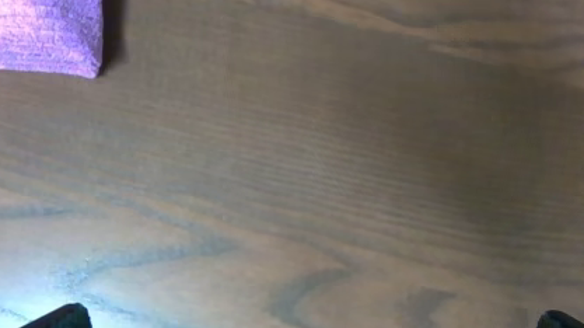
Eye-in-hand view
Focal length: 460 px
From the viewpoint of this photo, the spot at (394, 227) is 32 centimetres away.
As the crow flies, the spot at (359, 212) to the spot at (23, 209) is 23 centimetres.
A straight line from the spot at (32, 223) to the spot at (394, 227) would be 25 centimetres long.
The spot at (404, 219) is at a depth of 32 centimetres.
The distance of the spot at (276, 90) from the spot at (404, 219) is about 13 centimetres.
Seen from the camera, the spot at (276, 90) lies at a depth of 34 centimetres.
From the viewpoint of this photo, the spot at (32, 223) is 31 centimetres away.
